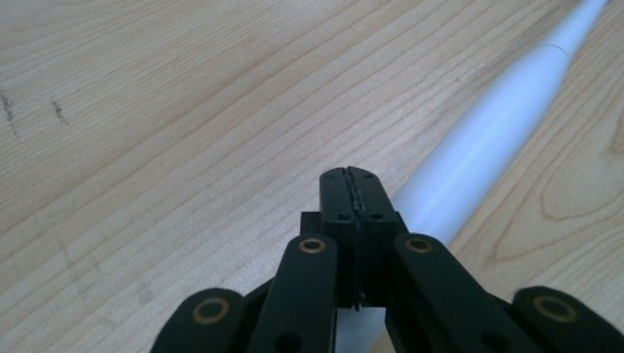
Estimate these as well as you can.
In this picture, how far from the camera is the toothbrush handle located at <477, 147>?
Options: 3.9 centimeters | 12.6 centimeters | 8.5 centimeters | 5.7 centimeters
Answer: 12.6 centimeters
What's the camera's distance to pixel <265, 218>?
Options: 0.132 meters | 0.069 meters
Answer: 0.132 meters
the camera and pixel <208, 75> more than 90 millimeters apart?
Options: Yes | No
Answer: Yes
